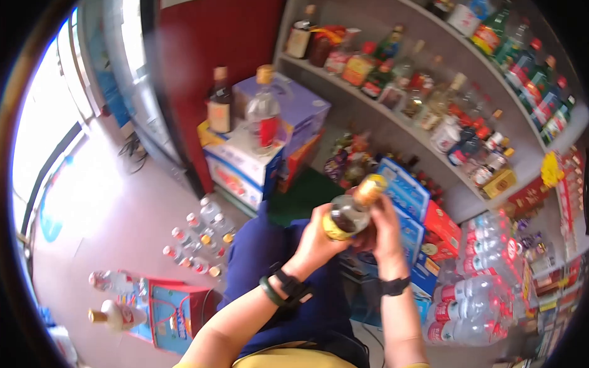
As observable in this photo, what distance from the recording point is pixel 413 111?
476 millimetres

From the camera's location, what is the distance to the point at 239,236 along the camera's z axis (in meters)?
0.438

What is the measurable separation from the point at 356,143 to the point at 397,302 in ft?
2.430

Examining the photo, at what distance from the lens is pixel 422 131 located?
51.8 cm

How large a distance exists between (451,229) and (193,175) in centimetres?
98.6

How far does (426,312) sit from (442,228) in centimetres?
36.8

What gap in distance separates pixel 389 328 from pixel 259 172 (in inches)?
20.05

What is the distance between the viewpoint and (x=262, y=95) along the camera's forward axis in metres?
0.383

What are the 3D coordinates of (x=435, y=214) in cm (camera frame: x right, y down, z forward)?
(47.8, 10.0, 52.3)

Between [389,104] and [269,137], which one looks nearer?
[269,137]

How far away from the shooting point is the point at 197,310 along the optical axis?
41.4cm

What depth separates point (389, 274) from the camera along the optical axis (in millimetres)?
305

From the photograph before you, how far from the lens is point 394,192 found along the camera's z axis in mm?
564

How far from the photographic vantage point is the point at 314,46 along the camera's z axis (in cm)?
49.1

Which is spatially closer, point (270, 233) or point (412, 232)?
point (270, 233)

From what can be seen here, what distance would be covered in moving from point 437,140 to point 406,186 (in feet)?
0.645

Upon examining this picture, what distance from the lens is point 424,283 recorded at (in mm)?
514

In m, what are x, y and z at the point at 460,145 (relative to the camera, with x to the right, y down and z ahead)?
(0.523, -0.131, 0.431)

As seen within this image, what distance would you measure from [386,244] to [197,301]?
0.513m

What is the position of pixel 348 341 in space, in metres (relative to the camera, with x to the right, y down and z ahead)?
(0.119, 0.361, 0.317)
